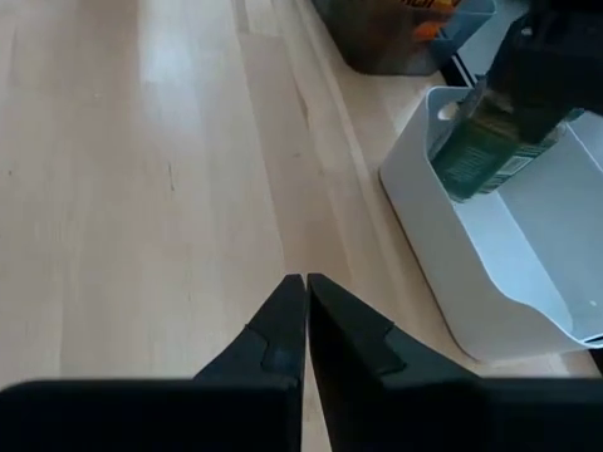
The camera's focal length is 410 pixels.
Q: Please tell me the depth of pixel (455, 197) as seen from the camera.
A: Roughly 364 mm.
Q: please estimate depth for pixel (386, 108)
A: 413 mm.
Q: Say whether pixel (70, 214) is located less than 500 mm from the camera that shot this. Return a boolean.
A: True
Q: How far off is pixel (455, 197) from pixel (70, 214)?
A: Close to 304 mm.
Q: What margin of depth does pixel (249, 108) have over pixel (216, 335)?
A: 105 mm farther.
